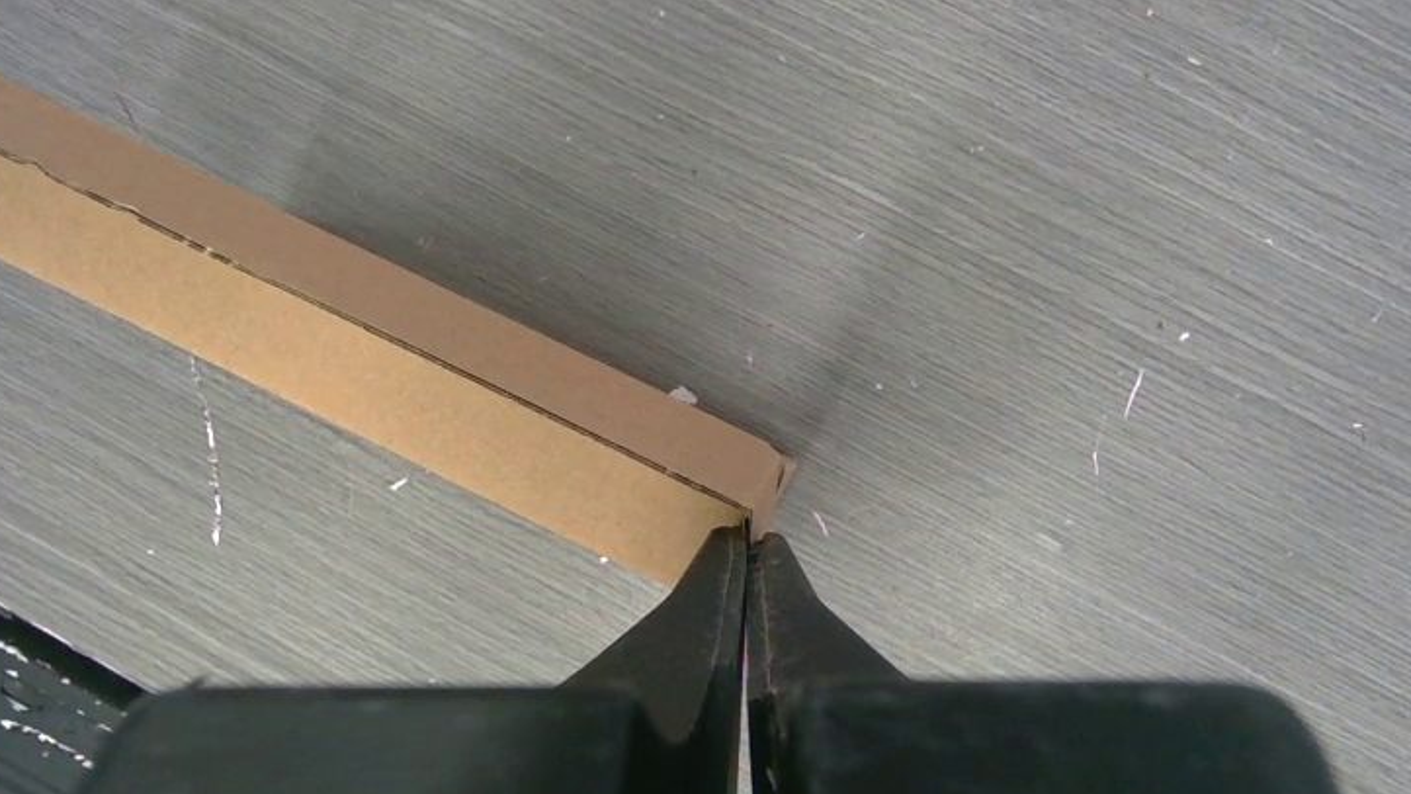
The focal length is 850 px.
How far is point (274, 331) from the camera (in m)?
0.155
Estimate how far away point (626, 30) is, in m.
0.289
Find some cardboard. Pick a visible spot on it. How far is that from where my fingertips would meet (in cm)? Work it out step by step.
Where the fingertips would meet: pixel (742, 549), depth ≈ 14.9 cm
Cardboard: pixel (409, 366), depth ≈ 15.0 cm
Ahead = object depth − fingertip depth = 15.0 − 14.9 = 0.1 cm
Right of the fingertips ≈ -5.9 cm
Down from the fingertips ≈ -3.2 cm
Straight-line distance = √(ahead² + right² + down²) = √(0.1² + (-5.9)² + (-3.2)²) = 6.7 cm
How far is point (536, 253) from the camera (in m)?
0.294
